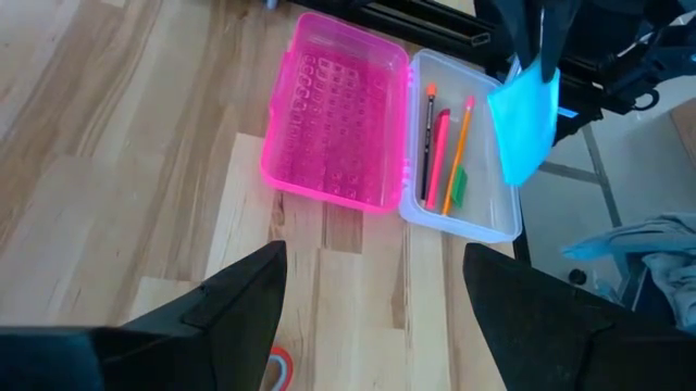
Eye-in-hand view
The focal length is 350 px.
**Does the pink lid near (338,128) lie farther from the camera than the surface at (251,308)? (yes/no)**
yes

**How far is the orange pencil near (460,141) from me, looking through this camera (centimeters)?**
That's 43.3 centimeters.

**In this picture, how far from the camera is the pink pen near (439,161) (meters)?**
Around 0.396 meters.

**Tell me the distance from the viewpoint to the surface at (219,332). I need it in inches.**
2.4 inches from the camera.

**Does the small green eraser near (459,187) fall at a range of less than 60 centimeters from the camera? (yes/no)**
yes

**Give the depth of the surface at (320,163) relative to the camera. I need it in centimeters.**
35.8 centimeters, roughly.

